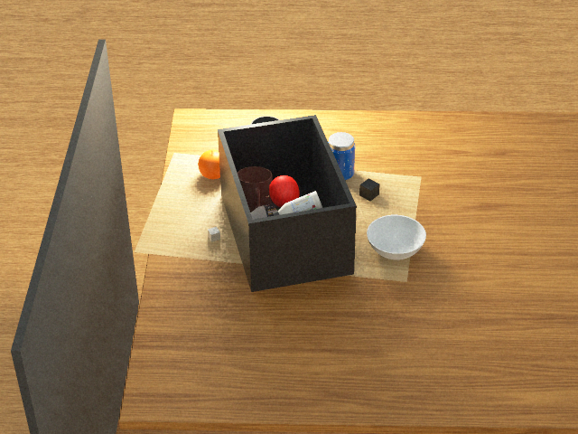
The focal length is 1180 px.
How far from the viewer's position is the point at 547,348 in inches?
107.63

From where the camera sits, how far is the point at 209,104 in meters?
4.90

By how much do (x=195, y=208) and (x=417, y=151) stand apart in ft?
2.14

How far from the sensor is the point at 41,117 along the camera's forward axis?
4844mm

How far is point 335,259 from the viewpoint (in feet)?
9.46

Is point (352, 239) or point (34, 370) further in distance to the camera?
point (352, 239)

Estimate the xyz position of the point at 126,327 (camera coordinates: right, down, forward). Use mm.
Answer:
(-515, 352, 3765)

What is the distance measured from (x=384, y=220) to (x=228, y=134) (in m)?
0.45

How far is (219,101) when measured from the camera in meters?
4.92

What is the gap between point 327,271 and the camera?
114.26 inches

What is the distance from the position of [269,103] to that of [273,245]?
216.5 centimetres

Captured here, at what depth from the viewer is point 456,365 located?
8.846 feet

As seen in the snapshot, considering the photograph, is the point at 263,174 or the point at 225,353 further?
the point at 263,174

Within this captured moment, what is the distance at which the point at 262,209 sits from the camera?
2.99 metres

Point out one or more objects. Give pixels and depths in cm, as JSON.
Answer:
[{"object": "cube", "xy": [369, 189], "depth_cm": 312.3}, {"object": "jar", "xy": [343, 152], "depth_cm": 314.6}]

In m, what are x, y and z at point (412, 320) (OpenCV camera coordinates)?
(0.292, 0.245, 2.807)

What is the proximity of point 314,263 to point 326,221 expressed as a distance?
0.13m

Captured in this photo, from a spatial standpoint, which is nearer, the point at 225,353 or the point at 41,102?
the point at 225,353
